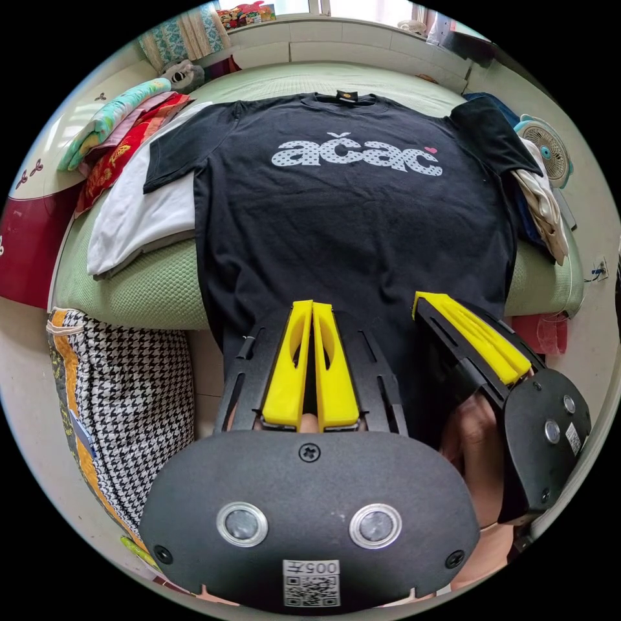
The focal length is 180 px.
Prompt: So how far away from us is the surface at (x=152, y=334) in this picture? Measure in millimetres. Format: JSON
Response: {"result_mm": 418}

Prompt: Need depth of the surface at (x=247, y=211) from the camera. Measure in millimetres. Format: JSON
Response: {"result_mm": 217}

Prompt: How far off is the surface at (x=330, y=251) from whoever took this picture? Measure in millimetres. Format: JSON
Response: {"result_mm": 207}

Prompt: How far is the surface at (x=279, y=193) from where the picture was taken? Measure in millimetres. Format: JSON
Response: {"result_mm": 221}

